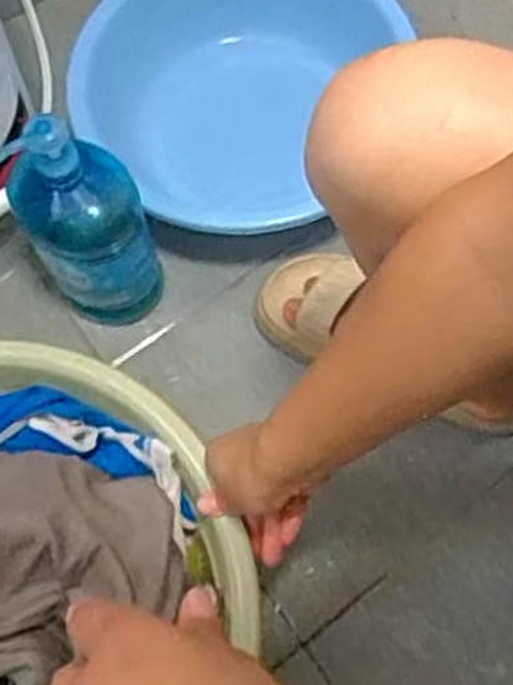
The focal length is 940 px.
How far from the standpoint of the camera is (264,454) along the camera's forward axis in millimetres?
547

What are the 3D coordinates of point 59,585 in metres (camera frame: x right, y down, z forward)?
(-0.132, 0.161, 0.658)

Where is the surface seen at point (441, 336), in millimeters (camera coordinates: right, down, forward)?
(83, -3, 422)

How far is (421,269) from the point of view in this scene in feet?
1.36

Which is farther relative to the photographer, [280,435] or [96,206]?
[96,206]

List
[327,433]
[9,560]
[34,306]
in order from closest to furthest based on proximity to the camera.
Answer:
[327,433], [9,560], [34,306]

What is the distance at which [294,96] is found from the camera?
96.6cm

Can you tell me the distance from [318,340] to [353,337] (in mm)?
363

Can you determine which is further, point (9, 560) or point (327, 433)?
point (9, 560)

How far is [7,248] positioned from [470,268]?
587 mm

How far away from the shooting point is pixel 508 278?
1.272 ft

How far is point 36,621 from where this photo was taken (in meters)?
0.65

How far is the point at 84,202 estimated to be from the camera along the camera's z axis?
2.425ft

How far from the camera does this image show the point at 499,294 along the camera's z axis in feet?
1.29

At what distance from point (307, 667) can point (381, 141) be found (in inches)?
19.32

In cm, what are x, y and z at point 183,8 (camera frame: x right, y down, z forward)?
(-7.6, -34.5, 93.8)

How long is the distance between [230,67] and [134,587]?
545 mm

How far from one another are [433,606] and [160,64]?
1.876 feet

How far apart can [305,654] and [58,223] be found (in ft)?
1.29

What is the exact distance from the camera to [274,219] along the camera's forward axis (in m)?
0.82

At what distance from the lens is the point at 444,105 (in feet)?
1.34

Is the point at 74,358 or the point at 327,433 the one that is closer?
the point at 327,433

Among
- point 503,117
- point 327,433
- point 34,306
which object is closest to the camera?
point 503,117
